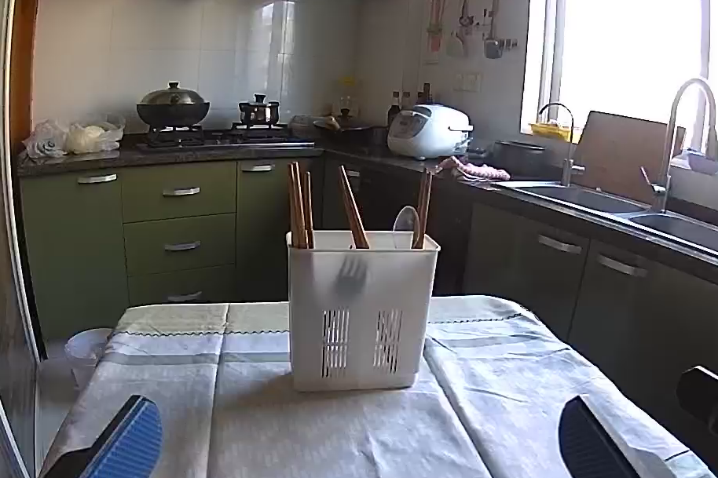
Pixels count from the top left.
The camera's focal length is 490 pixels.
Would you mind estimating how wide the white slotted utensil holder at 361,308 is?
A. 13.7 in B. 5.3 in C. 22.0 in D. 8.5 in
B
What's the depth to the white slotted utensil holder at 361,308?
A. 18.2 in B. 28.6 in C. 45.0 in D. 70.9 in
A
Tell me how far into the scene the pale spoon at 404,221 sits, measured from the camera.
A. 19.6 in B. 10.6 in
A
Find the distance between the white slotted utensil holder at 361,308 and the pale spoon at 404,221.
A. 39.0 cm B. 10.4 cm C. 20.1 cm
B
